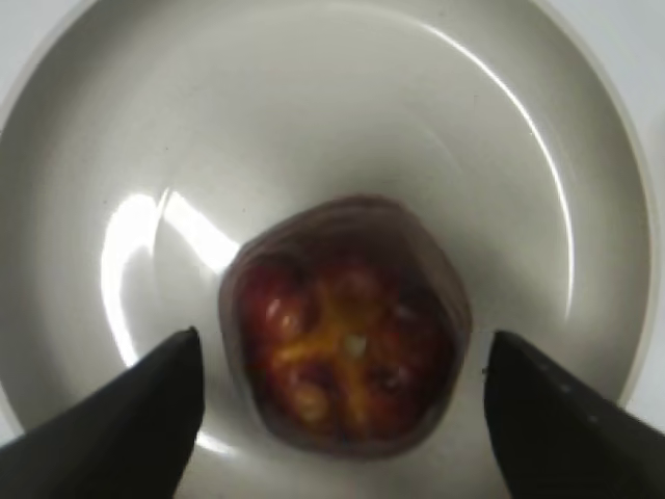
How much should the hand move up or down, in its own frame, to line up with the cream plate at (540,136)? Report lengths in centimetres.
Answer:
4.0 cm up
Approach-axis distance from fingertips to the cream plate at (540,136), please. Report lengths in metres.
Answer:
about 0.089 m
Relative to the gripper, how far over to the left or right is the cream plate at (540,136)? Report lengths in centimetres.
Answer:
7.3 cm right
